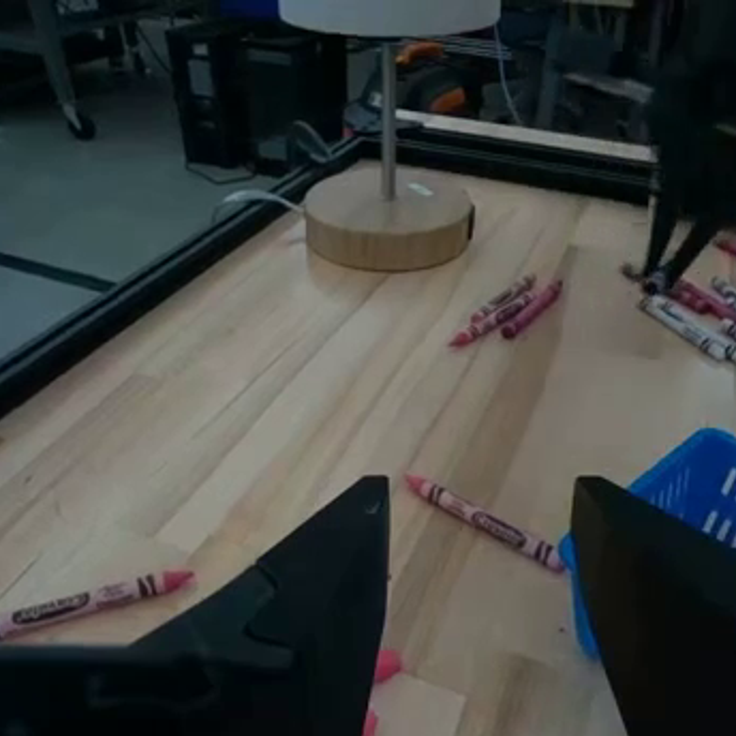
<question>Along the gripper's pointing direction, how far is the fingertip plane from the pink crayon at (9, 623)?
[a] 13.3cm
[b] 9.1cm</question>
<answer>[a] 13.3cm</answer>
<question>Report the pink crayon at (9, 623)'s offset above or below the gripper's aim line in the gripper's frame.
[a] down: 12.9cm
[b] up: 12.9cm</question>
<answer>[a] down: 12.9cm</answer>
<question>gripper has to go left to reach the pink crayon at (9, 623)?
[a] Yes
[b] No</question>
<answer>[a] Yes</answer>
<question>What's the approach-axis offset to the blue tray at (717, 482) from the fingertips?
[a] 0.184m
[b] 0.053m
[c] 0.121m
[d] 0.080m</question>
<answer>[a] 0.184m</answer>
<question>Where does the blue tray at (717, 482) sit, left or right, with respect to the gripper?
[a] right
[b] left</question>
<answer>[a] right</answer>
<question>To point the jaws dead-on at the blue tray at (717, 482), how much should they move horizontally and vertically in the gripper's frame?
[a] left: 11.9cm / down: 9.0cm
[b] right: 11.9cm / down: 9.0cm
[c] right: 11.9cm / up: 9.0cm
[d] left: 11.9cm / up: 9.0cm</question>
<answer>[b] right: 11.9cm / down: 9.0cm</answer>
